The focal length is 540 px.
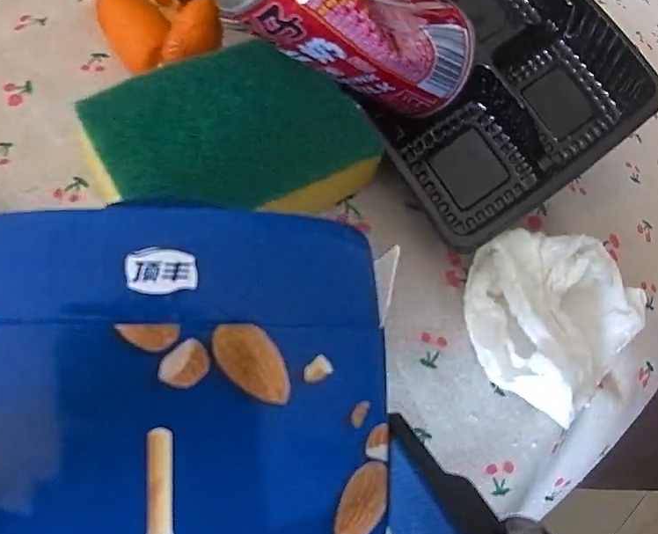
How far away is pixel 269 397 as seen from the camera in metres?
0.10

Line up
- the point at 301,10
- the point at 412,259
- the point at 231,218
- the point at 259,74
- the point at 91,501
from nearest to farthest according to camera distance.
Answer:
the point at 91,501 < the point at 231,218 < the point at 301,10 < the point at 259,74 < the point at 412,259

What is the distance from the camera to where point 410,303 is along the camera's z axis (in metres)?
0.19

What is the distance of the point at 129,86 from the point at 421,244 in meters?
0.12

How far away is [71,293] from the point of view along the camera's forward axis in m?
0.09

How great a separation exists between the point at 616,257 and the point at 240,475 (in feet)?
0.63

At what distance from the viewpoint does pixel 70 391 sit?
0.09 meters

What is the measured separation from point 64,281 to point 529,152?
179mm

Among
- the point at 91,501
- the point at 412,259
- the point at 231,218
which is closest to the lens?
the point at 91,501

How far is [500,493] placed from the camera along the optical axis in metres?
0.16

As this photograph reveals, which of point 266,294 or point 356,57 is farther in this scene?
point 356,57

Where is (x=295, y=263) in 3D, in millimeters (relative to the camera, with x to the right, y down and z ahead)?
(-7, -1, 106)

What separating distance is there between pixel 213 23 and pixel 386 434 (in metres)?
0.15

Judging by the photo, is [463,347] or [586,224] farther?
[586,224]

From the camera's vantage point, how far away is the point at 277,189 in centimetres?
16.0

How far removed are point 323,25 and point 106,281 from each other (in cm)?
9.8

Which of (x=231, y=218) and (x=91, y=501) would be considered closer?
(x=91, y=501)

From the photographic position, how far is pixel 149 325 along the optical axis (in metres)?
0.09

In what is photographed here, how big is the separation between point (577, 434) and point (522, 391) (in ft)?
0.14

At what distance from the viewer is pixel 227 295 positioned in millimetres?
100

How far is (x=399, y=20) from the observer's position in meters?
0.17

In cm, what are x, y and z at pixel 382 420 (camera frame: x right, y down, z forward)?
(1.2, 3.0, 10.5)

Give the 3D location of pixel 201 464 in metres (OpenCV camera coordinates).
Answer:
(-0.022, 0.036, 0.091)
